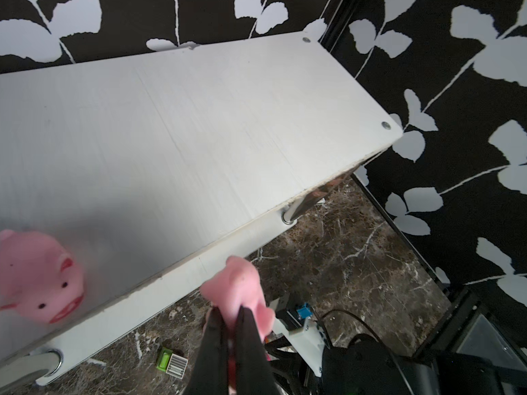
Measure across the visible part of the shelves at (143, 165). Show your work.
True span: about 35.1 cm
Opposite edges: (128, 56), (164, 307)
Apparent span = sqrt((164 - 128)^2 + (307 - 56)^2) = 254 px
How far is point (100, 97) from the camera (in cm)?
20.1
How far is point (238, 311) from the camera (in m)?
0.089
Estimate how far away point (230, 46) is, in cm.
28.1
